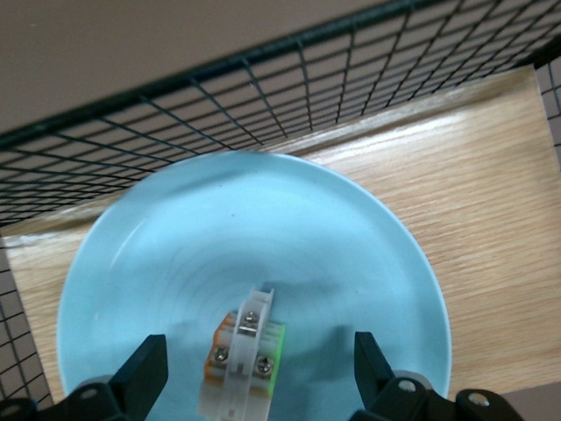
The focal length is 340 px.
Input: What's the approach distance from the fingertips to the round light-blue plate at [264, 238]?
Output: Approx. 21 mm.
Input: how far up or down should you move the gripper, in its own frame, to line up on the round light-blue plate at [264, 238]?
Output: Up 48 mm.
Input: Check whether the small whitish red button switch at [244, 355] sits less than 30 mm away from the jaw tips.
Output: Yep
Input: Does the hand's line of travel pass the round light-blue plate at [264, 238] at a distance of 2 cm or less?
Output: Nope
